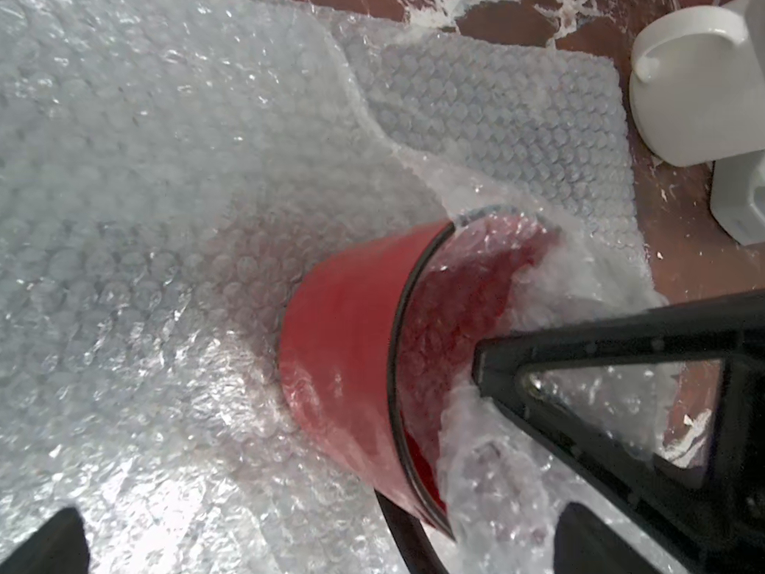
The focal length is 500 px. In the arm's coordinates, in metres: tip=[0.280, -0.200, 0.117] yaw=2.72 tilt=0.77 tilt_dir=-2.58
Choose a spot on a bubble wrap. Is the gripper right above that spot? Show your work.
Bubble wrap: pixel (63, 152)
Going straight down, the gripper lands at: (189, 429)
Offset right in the picture ≈ -0.047 m
Offset up in the picture ≈ 0.092 m
Picture right, in the arm's axes = (cos(yaw), sin(yaw)) = (cos(2.72), sin(2.72)) = (-0.912, 0.409)
Picture up, in the arm's axes = (-sin(yaw), cos(yaw)) = (-0.409, -0.912)
Move = offset right × picture right + offset up × picture up = -0.047 × (-0.912, 0.409) + 0.092 × (-0.409, -0.912) = (0.005, -0.103) m
Goal = tip + move = (0.280, -0.200) + (0.005, -0.103) = (0.285, -0.303) m
Distance to move = √(0.005² + (-0.103)²) = 0.103 m
Lined up (within 0.02 m)? 0.103 ≥ 0.02, so no
